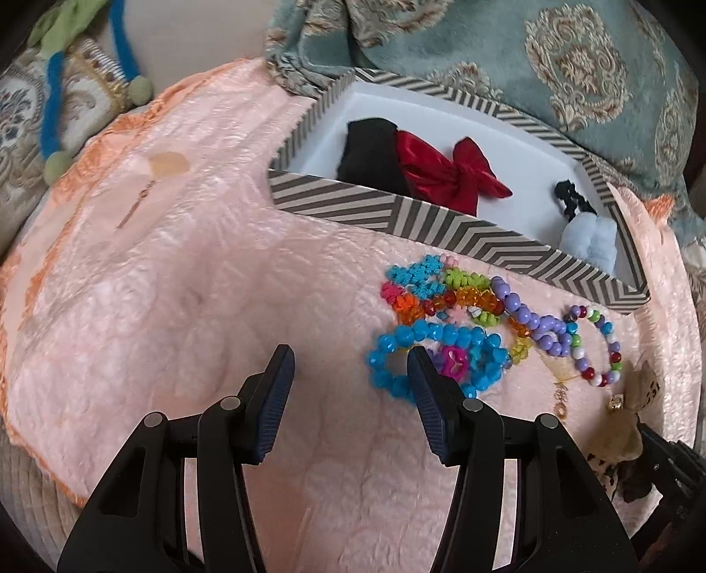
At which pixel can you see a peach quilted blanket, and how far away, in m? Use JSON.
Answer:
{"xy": [185, 282], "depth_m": 0.131}

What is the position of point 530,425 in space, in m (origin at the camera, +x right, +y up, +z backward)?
(0.058, -0.044, -0.065)

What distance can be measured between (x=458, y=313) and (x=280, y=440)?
114 mm

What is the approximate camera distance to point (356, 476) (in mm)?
102

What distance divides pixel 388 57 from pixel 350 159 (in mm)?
285

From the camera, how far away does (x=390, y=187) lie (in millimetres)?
154

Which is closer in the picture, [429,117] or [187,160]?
[187,160]

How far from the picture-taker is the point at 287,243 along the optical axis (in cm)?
16.1

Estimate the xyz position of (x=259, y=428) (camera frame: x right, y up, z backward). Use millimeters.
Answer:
(-26, -41, -69)

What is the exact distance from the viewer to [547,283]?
0.535 feet

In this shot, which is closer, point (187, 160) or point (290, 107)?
point (187, 160)

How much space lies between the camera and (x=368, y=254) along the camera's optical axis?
0.528ft

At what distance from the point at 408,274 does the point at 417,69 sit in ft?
1.092

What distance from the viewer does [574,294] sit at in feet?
0.529

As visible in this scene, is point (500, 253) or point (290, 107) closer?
point (500, 253)

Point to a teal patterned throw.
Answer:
(530,57)

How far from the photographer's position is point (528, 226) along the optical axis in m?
0.189

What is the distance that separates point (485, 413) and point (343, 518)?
82 millimetres

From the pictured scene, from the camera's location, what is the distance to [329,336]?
0.135m
